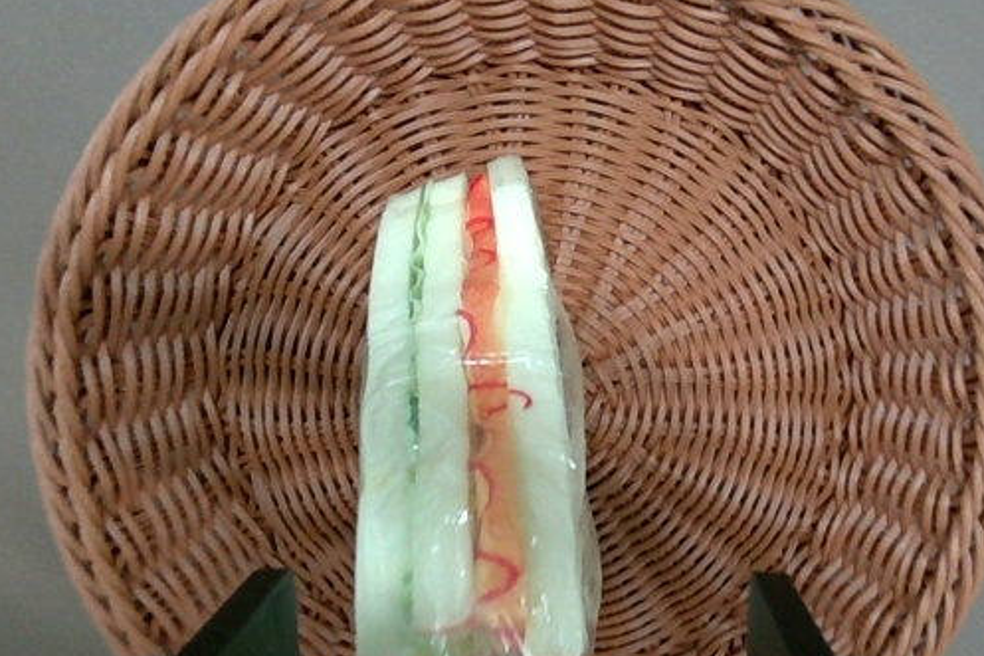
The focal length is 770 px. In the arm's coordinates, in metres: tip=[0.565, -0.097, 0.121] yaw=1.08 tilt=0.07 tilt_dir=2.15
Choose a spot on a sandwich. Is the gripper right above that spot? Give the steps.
Sandwich: pixel (474, 448)
Spot straight below the gripper: (528, 583)
Error right in the image ≈ -0.012 m
Error up in the image ≈ 0.027 m
Image right, in the arm's axes = (cos(yaw), sin(yaw)) = (cos(1.08), sin(1.08)) = (0.471, 0.882)
Image up, in the arm's axes = (-sin(yaw), cos(yaw)) = (-0.882, 0.471)
Move = error right × image right + error up × image up = -0.012 × (0.471, 0.882) + 0.027 × (-0.882, 0.471) = (-0.029, 0.002) m
New position = tip + move = (0.565, -0.097) + (-0.029, 0.002) = (0.536, -0.095) m
Distance to move = √((-0.029)² + 0.002²) = 0.029 m
Lined up (within 0.02 m)? 0.029 ≥ 0.02, so no
